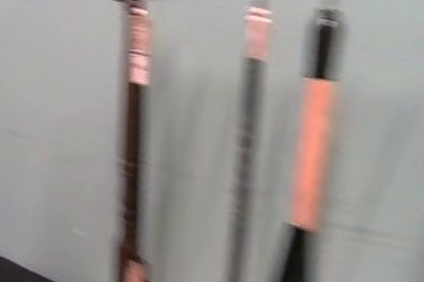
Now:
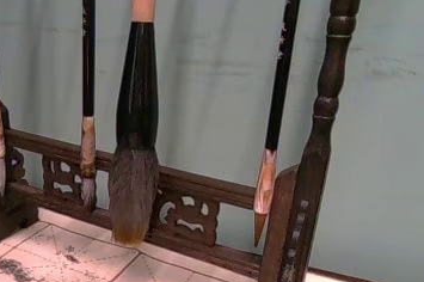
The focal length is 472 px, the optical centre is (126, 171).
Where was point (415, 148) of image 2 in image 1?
out of view
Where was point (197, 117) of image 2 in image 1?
[338, 281]
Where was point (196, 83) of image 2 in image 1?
[338, 247]
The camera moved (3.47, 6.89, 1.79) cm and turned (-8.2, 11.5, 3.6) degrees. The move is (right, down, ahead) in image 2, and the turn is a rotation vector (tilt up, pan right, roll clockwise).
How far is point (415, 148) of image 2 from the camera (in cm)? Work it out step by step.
Match in image 1: out of view, so can't triangulate
Depth by eye ≈ 32.8 cm
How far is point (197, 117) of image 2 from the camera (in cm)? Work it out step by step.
Match in image 1: (338, 281)
Lens distortion: small
With the camera's turn undone = (338, 281) rotated by (8.2, -11.5, -3.6) degrees = (233, 197)
Parallax in y = 197 - 117 = 80 px
Pixels from centre = 197 - 171 = 26 px
Depth = (focal length · move down - pixels from centre · move ahead) / parallax = (472 · 6.89 - 26 · 1.79) / 80 = (3252.08 - 46.54) / 80 = 3205.54 / 80 = 40.1 cm
